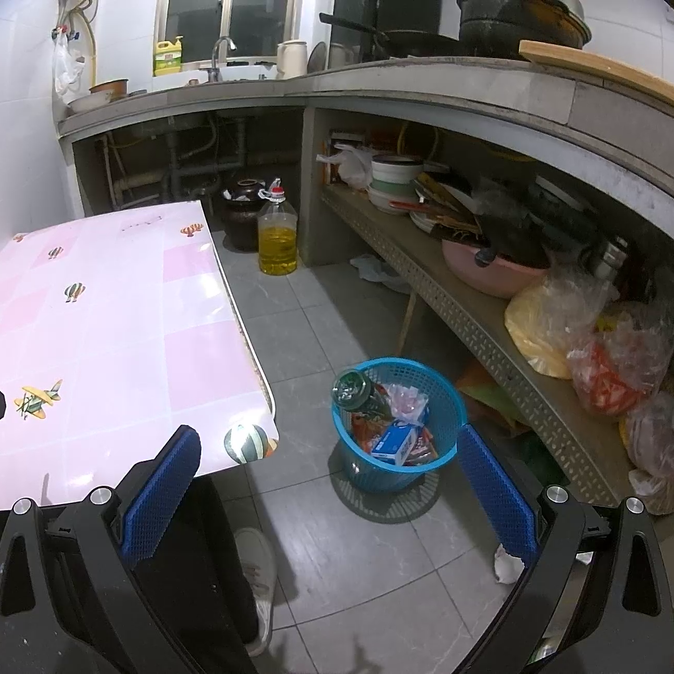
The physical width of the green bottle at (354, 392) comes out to 59 mm.
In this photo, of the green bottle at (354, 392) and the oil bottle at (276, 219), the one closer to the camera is the green bottle.
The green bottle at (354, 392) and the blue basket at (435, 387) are 181 mm apart.
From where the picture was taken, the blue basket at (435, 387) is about 593 mm away.
